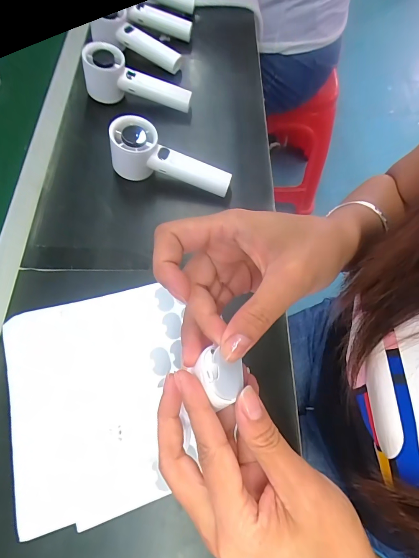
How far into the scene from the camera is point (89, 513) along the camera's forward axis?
0.270 m

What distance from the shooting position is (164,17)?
0.515 m

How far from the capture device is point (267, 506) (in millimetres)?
152

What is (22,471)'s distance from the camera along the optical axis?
0.922ft

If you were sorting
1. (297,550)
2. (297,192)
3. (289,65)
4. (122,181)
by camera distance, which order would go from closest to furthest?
(297,550), (122,181), (289,65), (297,192)

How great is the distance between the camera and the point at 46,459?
0.289 meters

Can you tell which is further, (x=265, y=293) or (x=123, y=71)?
(x=123, y=71)

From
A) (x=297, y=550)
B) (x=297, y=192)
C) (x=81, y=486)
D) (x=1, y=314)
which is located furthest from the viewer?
(x=297, y=192)

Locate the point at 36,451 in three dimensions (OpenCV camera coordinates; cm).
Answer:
(-16.0, 16.0, 29.0)

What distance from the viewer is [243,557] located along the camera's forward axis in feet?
0.449

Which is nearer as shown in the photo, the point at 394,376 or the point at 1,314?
the point at 394,376

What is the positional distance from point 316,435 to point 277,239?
33.2cm

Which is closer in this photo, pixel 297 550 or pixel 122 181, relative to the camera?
pixel 297 550

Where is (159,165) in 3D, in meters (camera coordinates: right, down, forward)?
(-0.063, -0.143, 0.394)

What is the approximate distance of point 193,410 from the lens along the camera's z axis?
0.163 m

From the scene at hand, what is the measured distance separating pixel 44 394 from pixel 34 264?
0.478 ft

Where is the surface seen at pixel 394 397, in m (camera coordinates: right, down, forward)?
(0.118, 0.076, 0.200)

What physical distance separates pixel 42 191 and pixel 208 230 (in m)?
0.333

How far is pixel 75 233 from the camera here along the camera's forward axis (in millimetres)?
383

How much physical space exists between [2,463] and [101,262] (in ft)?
0.700

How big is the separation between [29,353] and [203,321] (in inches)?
9.25

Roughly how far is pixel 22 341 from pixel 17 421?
7.6 cm

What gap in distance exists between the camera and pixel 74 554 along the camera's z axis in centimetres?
25.7
